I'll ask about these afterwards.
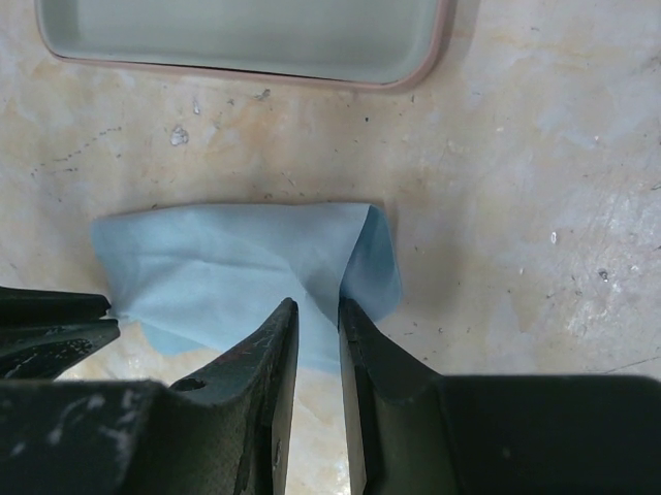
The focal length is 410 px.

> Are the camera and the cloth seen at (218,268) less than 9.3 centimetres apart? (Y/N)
N
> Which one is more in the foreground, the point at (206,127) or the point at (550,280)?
the point at (550,280)
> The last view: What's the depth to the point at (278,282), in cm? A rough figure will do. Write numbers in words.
seventeen centimetres
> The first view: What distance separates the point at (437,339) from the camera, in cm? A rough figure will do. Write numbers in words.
fifteen centimetres
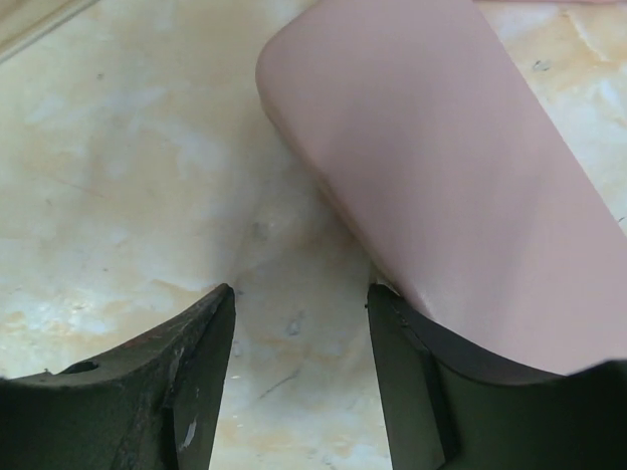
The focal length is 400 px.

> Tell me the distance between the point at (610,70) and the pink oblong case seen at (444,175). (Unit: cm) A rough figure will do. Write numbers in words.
nine centimetres
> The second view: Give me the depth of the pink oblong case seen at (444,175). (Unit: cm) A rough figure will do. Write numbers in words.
twelve centimetres
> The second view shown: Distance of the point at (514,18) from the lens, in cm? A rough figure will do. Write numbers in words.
fourteen centimetres
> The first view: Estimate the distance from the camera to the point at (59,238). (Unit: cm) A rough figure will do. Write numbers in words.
twenty-one centimetres
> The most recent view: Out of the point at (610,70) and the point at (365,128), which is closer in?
the point at (365,128)
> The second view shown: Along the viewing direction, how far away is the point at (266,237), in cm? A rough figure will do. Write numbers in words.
fifteen centimetres
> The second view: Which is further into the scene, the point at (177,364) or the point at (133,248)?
the point at (133,248)
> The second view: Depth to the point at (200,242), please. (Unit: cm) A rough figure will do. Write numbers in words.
fifteen centimetres
